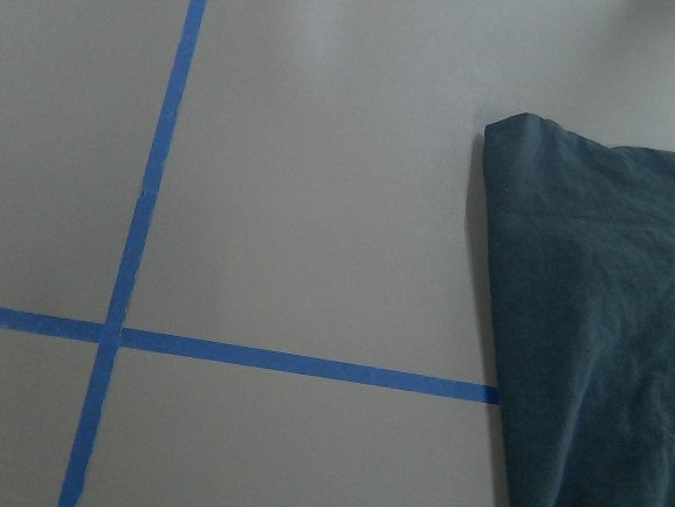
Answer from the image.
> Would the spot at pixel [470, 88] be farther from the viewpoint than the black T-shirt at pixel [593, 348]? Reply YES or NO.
YES
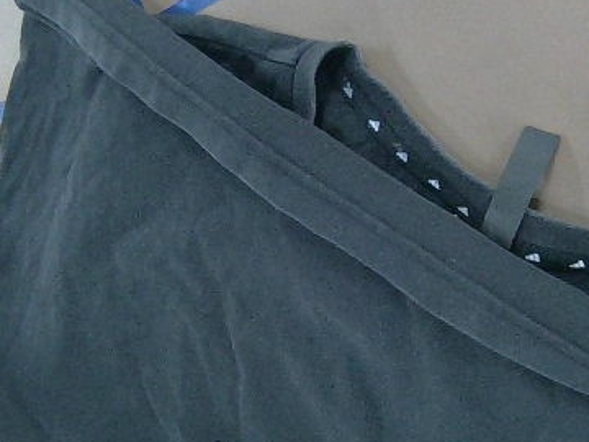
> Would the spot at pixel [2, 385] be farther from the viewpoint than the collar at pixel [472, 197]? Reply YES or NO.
YES
